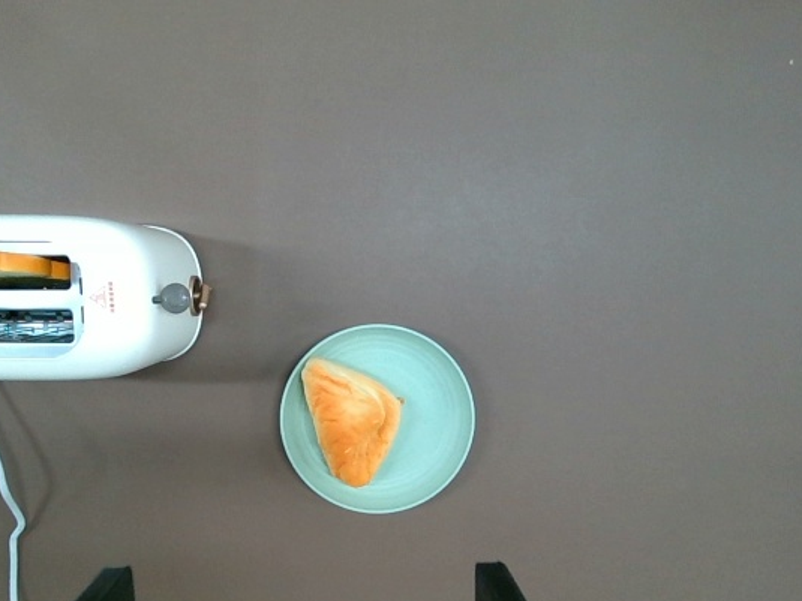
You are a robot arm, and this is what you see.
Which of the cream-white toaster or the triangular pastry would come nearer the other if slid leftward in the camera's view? the triangular pastry
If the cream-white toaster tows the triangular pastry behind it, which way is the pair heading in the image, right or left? left
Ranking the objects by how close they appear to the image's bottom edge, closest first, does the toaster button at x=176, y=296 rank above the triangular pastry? no
